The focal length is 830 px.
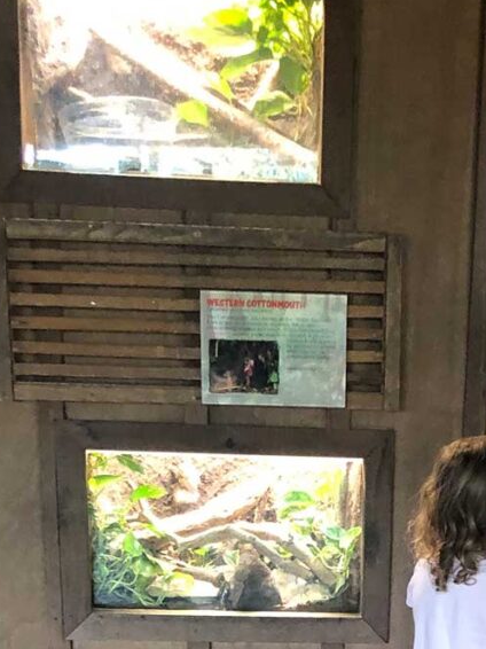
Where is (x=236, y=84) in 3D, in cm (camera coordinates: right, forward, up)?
(-2, 212, 58)

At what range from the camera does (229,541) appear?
7.11 feet

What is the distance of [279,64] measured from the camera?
2134 mm

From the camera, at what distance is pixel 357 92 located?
6.95ft

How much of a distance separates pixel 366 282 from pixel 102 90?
0.80 m

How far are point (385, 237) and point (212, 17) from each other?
0.67m

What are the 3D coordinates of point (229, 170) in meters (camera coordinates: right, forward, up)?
(-0.04, 2.12, 0.38)

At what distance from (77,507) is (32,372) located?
0.37 m

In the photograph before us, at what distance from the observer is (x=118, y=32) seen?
82.2 inches

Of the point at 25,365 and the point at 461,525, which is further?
the point at 25,365

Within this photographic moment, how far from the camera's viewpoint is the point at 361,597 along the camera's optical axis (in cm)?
216

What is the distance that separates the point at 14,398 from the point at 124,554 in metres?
0.51

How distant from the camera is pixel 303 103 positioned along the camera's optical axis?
2144 millimetres

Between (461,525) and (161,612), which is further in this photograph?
(161,612)

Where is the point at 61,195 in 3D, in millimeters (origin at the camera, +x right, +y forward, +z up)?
(-443, 2039, 311)

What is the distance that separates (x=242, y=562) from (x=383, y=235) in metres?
0.92

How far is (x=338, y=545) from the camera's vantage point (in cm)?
219

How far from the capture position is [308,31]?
2132 mm

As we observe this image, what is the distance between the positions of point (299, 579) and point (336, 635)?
0.17 metres

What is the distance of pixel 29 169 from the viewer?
2.04 metres
